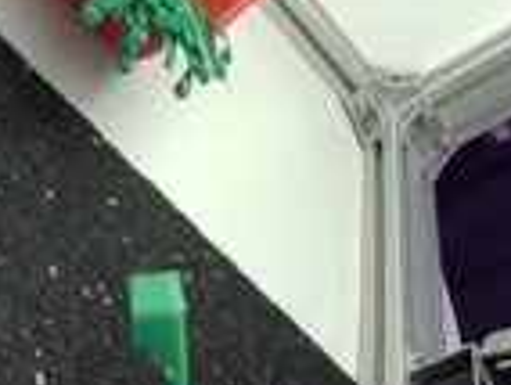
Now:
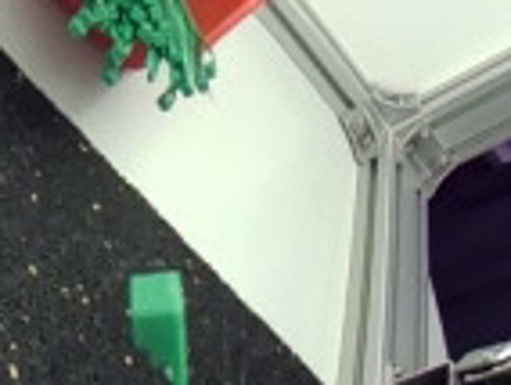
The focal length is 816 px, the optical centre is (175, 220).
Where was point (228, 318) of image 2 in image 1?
[250, 311]
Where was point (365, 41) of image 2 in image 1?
[363, 22]
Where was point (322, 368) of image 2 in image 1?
[343, 358]
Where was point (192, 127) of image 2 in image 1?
[197, 116]
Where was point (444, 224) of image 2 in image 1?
[447, 206]
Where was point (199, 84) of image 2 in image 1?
[216, 70]
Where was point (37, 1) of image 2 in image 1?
out of view
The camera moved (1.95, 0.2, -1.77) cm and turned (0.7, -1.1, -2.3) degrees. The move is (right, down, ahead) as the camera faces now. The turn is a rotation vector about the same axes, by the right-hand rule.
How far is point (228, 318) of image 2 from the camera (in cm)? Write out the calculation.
Same point in image 1: (250, 311)
Lens distortion: small
Corrected for the turn = (250, 311) rotated by (-0.7, 1.1, 2.3) degrees = (262, 325)
Shift in x = 262 − 228 = 34 px
Pixels from centre = 262 − 175 = 87 px
Depth = (focal length × move right − pixels from centre × move ahead) / shift = (816 × 1.95 − 87 × (-1.77)) / 34 = (1591.2 − (-153.99)) / 34 = 1745.19 / 34 = 51.3 cm
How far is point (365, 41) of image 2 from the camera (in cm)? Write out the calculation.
Same point in image 1: (363, 22)
Lens distortion: too large to triangulate
Depth by eye ≈ 83.7 cm
